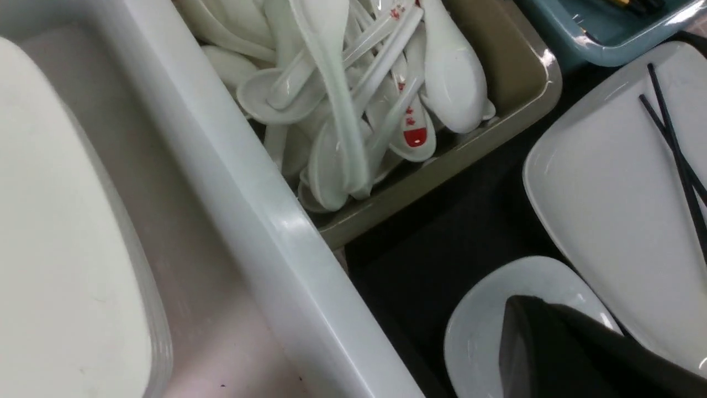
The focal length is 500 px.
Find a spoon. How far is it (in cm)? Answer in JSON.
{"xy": [455, 78], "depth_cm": 33.0}
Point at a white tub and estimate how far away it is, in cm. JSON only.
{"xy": [330, 336], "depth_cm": 20.9}
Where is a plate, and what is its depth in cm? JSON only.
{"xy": [536, 277], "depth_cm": 36.1}
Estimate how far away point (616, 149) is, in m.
0.422
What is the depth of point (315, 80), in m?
0.304
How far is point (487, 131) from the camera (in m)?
0.306
